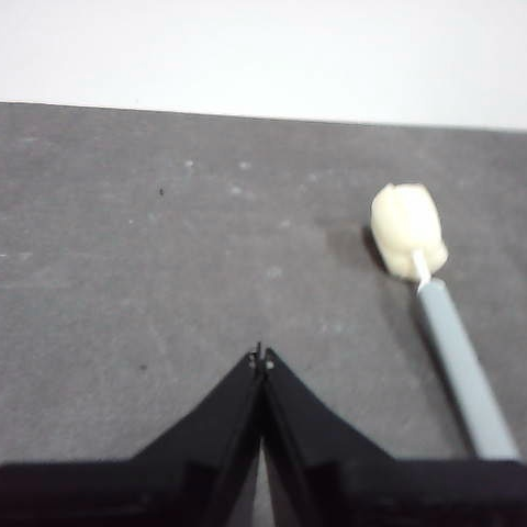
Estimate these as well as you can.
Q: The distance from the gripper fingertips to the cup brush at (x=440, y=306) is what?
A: Roughly 23.7cm.
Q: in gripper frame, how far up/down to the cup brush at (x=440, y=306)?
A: 7.3cm down.
